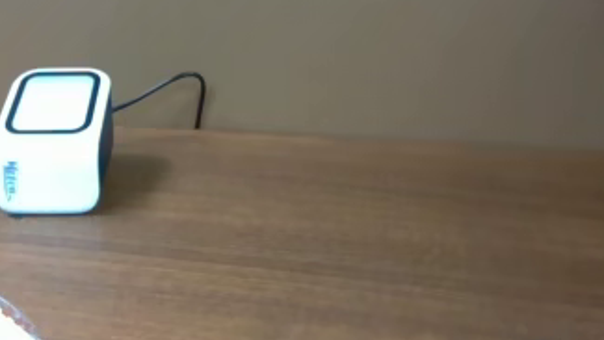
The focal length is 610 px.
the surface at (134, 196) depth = 509 mm
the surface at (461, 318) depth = 395 mm
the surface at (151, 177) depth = 538 mm
